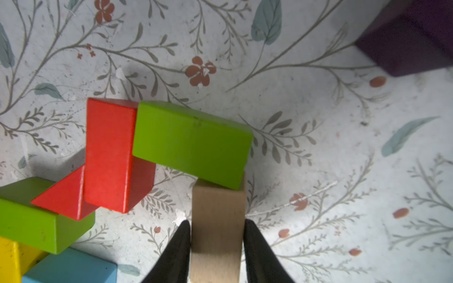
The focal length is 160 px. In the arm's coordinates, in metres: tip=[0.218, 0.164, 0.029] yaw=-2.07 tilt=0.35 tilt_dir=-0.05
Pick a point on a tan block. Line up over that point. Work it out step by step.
Tan block: pixel (218, 220)
Going straight down, the gripper lands at: (220, 229)
Error right in the image ≈ 0.000 m
Error up in the image ≈ 0.012 m
Image right, in the arm's axes = (cos(yaw), sin(yaw)) = (cos(-2.07), sin(-2.07)) = (-0.479, -0.878)
Image up, in the arm's axes = (-sin(yaw), cos(yaw)) = (0.878, -0.479)
Move = error right × image right + error up × image up = 0.000 × (-0.479, -0.878) + 0.012 × (0.878, -0.479) = (0.011, -0.006) m
Goal = tip + move = (0.218, 0.164) + (0.011, -0.006) = (0.229, 0.158) m
Distance to move = √(0.011² + (-0.006)²) = 0.013 m
Lined up already (within 0.02 m)? 0.013 < 0.02, so yes
